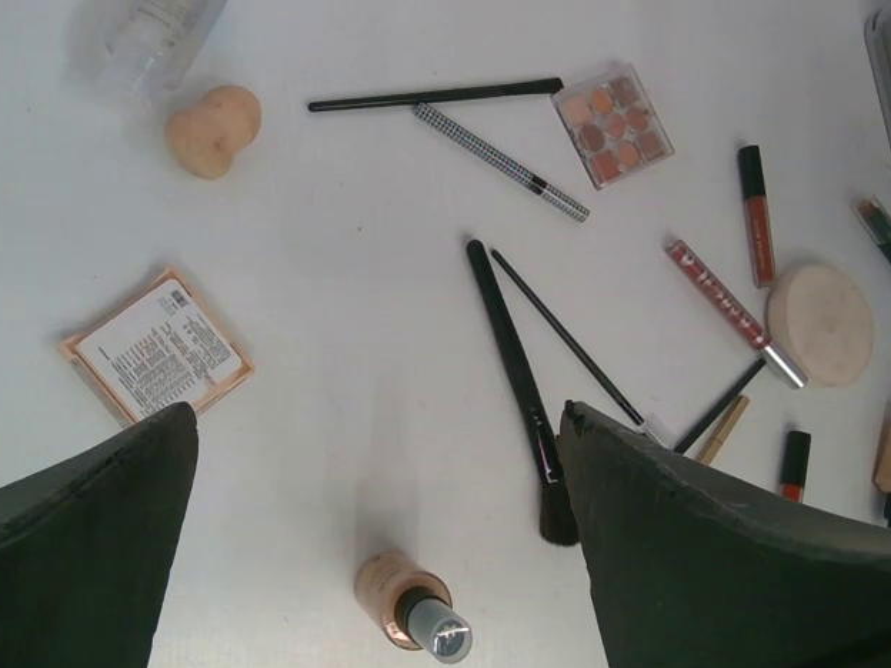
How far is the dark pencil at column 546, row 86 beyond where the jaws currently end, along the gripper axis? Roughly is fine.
~31 centimeters
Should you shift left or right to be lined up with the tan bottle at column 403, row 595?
right
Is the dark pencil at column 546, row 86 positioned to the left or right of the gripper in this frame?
right
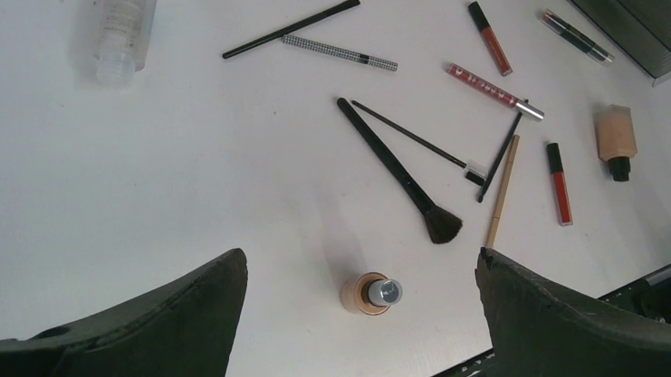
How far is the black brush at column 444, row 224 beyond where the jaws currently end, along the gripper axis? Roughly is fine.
~17 centimeters
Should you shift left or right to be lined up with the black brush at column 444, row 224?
right
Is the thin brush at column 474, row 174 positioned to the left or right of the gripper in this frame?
right
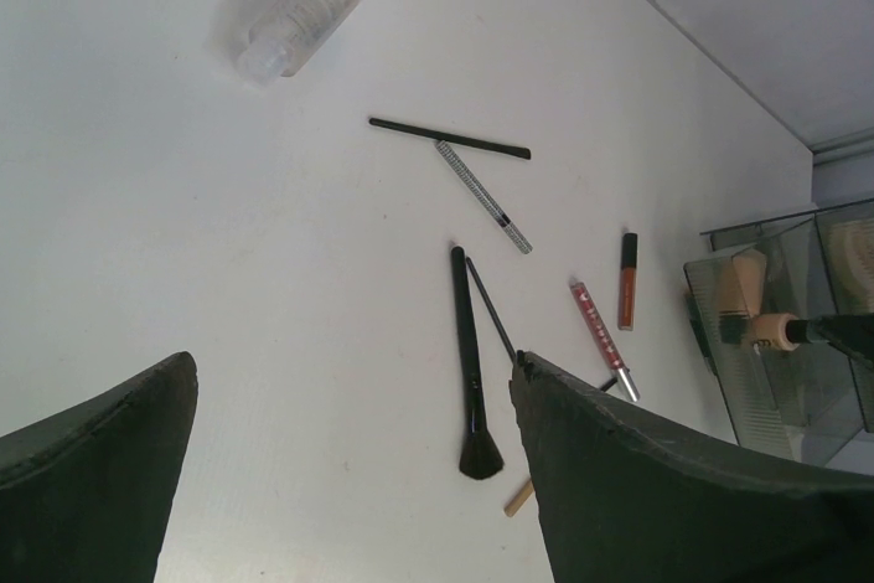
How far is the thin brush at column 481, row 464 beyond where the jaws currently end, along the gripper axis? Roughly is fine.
~9 centimeters
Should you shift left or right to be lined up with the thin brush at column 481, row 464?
right
